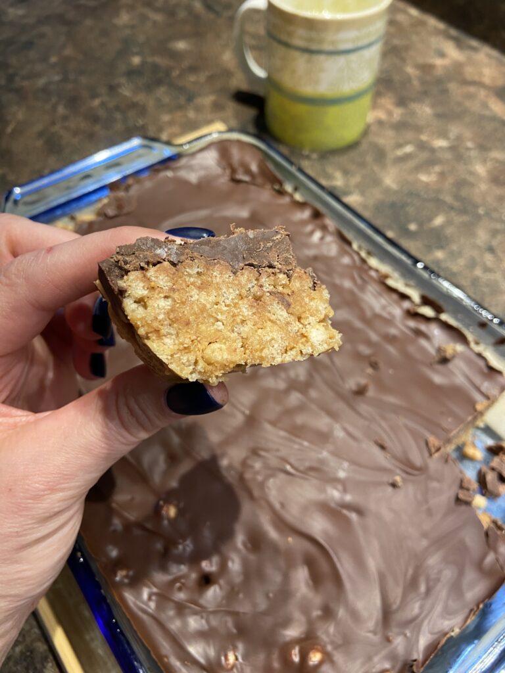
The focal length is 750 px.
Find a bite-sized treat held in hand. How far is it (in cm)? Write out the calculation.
Pixel: (217, 304)
Opposite edges: (100, 290), (333, 312)
Size in pixels = sqrt((333 - 100)**2 + (312 - 290)**2) = 234 px
True size ~ 5.6 cm
Distance from the camera = focal length * true size / size in pixels = 750 * 5.6 / 234 = 17.9 cm
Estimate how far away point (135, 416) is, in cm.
19.7
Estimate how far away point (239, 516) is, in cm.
23.6
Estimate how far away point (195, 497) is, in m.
0.238
